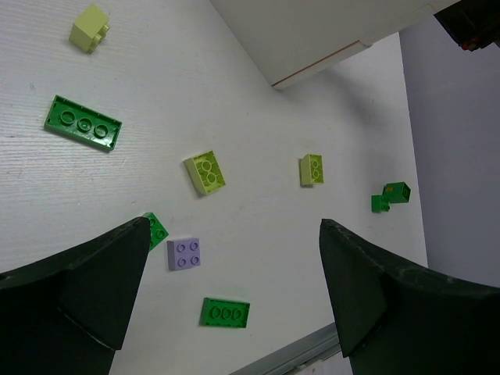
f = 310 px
If this photo were printed on thin paper and held up to a light, would the yellow-green brick near 89,30 look to the right or left of the purple brick near 183,251 when seen from the front?
(A) right
(B) left
=> B
Is it wrong to say that the yellow-green brick near 89,30 sits right of the purple brick near 183,251 from the camera's point of view?
(A) no
(B) yes
=> B
